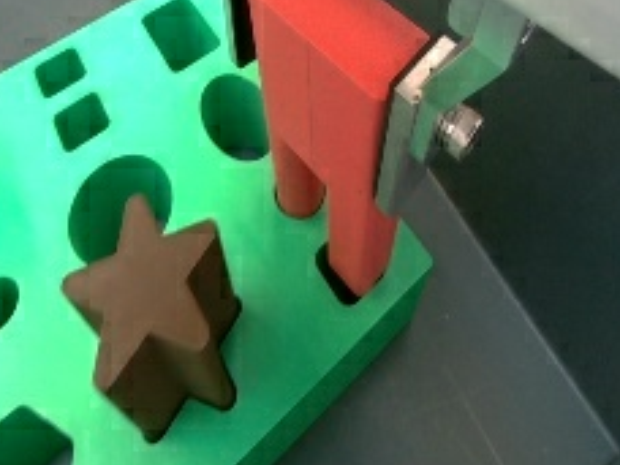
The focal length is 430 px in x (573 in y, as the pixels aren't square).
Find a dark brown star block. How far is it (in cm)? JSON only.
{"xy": [161, 308], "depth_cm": 13.7}
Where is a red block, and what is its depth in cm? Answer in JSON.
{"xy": [330, 50], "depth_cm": 11.6}
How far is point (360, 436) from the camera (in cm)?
21.2
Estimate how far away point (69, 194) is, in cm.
22.0
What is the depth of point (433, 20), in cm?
25.3
